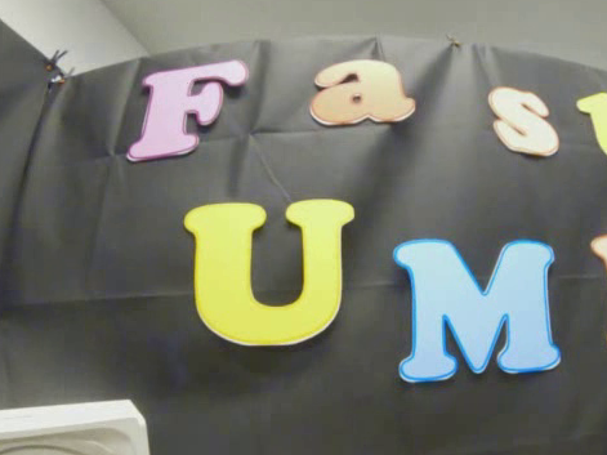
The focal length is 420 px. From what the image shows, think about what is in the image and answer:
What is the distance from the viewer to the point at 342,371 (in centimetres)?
74.8

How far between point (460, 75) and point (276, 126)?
0.503 m

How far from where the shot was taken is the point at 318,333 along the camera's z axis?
780 mm

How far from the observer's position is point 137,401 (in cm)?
74.3

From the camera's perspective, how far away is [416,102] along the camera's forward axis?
3.128ft

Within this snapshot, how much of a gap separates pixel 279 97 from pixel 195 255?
1.608 ft

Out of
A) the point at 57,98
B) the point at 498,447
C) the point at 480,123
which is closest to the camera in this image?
the point at 498,447

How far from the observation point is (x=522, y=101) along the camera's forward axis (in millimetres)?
938

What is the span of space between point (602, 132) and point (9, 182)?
1.581 m

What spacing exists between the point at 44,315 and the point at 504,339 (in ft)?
3.396

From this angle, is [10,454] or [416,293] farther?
[416,293]

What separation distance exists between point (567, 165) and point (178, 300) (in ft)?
3.209

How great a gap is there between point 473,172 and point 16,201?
3.762 ft

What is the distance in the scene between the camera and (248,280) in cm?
82.4

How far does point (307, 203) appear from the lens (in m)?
0.875

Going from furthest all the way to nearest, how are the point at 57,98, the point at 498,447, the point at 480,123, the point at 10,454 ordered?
the point at 57,98
the point at 480,123
the point at 498,447
the point at 10,454

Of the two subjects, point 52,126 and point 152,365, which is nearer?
point 152,365

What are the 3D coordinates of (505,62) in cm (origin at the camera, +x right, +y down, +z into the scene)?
(53.4, -56.9, 98.1)

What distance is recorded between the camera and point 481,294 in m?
0.773

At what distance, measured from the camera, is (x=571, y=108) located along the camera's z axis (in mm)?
922

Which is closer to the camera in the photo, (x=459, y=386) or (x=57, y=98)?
(x=459, y=386)

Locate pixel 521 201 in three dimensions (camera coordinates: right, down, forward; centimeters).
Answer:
(48.5, -9.2, 84.5)

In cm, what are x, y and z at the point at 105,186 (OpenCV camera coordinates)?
(-48.1, -14.0, 93.0)
